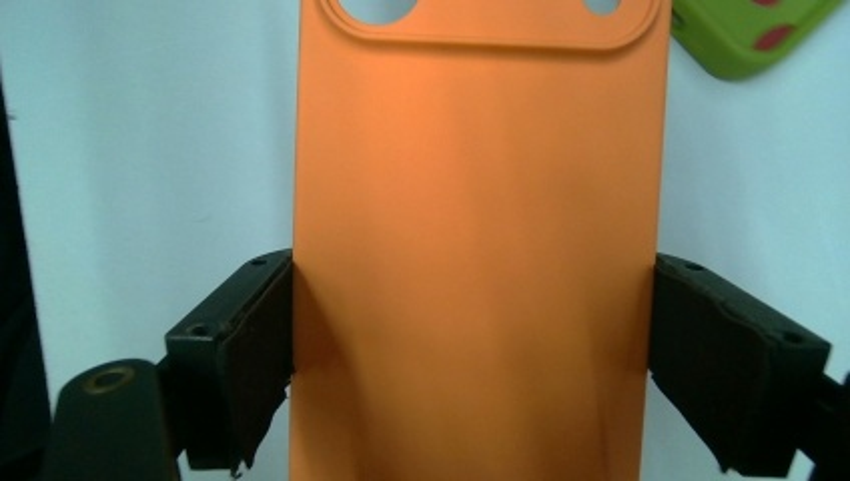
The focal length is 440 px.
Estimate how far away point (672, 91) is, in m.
0.164
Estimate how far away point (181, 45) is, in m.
0.161
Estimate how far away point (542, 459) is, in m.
0.081
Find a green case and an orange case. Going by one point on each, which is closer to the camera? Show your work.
Green case: pixel (738, 35), depth ~ 15.3 cm
Orange case: pixel (482, 105), depth ~ 7.8 cm
Comparison: 7.8 < 15.3
Closer to the camera: orange case
